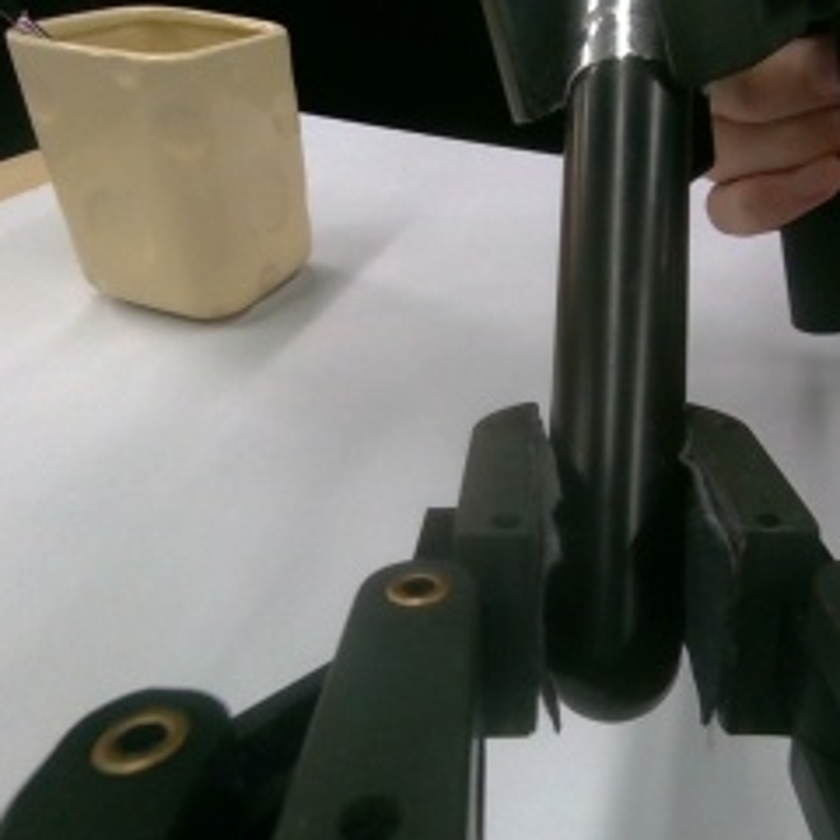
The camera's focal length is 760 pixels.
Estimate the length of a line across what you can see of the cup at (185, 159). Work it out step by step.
True size: about 9.6 cm
Endpoints: (54, 177), (300, 145)
Apparent size = sqrt((300 - 54)^2 + (177 - 145)^2) = 248 px
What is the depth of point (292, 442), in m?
0.27
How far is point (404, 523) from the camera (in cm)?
24.2
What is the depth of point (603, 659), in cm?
8.2
